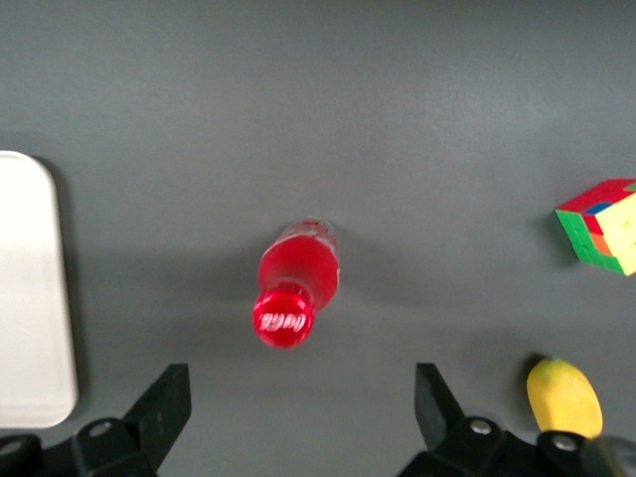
<question>In Hebrew reading order, which of the colourful puzzle cube at (597, 219) or the coke bottle at (299, 270) would be read first?</question>
<answer>the colourful puzzle cube</answer>
<question>Suppose the photo fades out column by column, beginning on the left. Is the colourful puzzle cube at (597, 219) gone before the middle of the picture?</question>
<answer>no</answer>
